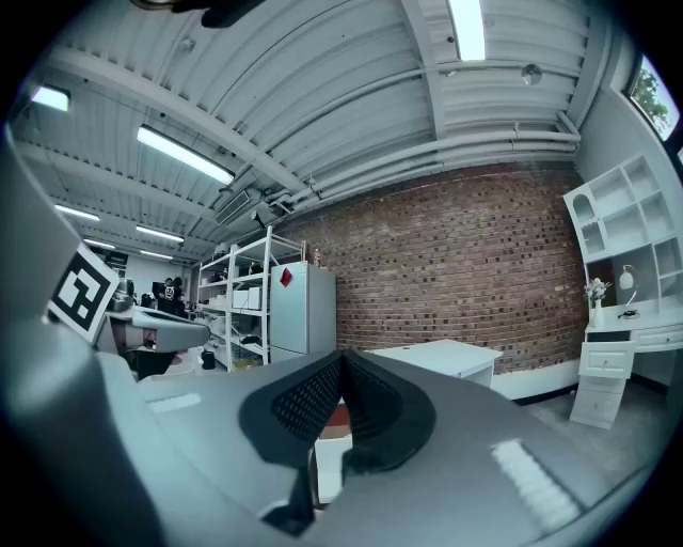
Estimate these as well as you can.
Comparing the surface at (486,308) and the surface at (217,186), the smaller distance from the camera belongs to the surface at (486,308).
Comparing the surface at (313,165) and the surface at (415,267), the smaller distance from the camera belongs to the surface at (415,267).
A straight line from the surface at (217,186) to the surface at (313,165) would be 1.64 m long.
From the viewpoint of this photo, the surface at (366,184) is 1.69 m away.
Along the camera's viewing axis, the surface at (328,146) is 1.57 m out.
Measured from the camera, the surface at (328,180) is 1.66 m away.
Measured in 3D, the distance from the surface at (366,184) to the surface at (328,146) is 0.63 m.
